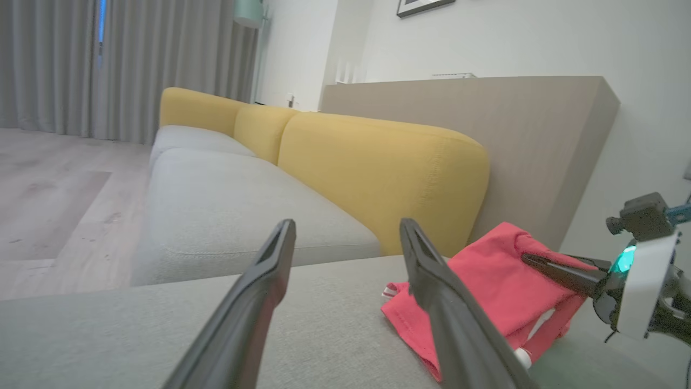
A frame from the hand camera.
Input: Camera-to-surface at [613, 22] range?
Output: Roughly 796 mm from the viewpoint.
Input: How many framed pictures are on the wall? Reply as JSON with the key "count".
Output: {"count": 1}
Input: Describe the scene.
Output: A long grey sofa with yellow back cushions stands in a room with a pale floor and grey curtains. On the right, a second robot gripper holds a red piece of clothing with white trim on the sofa. Two dark gripper fingers reach in from the bottom of the view.
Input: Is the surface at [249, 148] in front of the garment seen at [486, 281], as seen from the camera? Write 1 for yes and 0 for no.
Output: 0
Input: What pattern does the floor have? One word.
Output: Woodgrain
